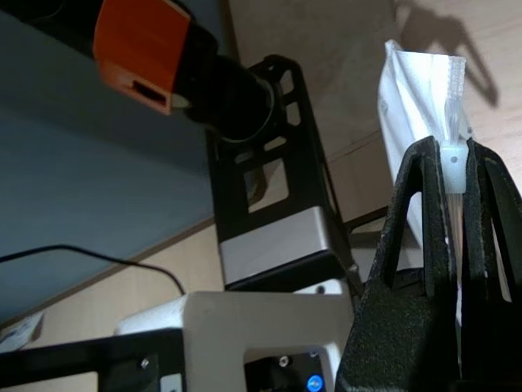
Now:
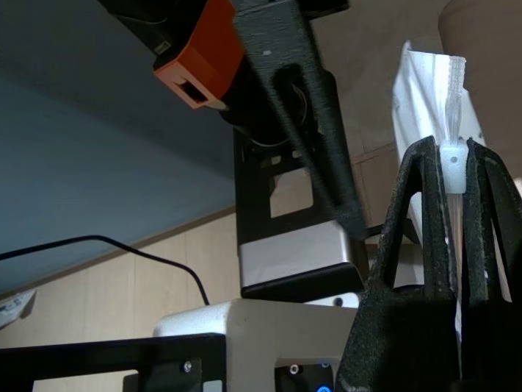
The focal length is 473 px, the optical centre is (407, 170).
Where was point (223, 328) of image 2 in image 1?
[180, 322]
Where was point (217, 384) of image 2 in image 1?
[175, 378]
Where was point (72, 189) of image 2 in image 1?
[62, 208]
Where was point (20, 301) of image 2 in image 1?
[29, 324]
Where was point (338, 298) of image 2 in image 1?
[320, 286]
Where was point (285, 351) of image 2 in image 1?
[256, 341]
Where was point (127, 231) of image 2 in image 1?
[120, 244]
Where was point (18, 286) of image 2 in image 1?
[25, 310]
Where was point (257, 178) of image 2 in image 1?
[231, 174]
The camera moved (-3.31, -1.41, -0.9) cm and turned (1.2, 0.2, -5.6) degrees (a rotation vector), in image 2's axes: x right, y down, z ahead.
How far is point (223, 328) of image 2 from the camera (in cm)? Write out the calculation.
Match in image 1: (180, 322)
Lens distortion: small
With the camera's turn undone = (180, 322) rotated by (-1.2, -0.2, 5.6) degrees = (162, 310)
Shift in x = 162 − 223 = -61 px
Pixels from centre = 162 − 407 = -245 px
Depth = (focal length × move right − pixels from centre × move ahead) / shift = (473 × (-3.31) − (-245) × (-0.9)) / (-61) = (-1565.63 − 220.5) / (-61) = -1786.13 / (-61) = 29.3 cm
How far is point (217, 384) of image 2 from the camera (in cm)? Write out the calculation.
Match in image 1: (175, 378)
Lens distortion: small
With the camera's turn undone = (175, 378) rotated by (-1.2, -0.2, 5.6) degrees = (151, 366)
Shift in x = 151 − 217 = -66 px
Pixels from centre = 151 − 407 = -256 px
Depth = (focal length × move right − pixels from centre × move ahead) / shift = (473 × (-3.31) − (-256) × (-0.9)) / (-66) = (-1565.63 − 230.4) / (-66) = -1796.03 / (-66) = 27.2 cm
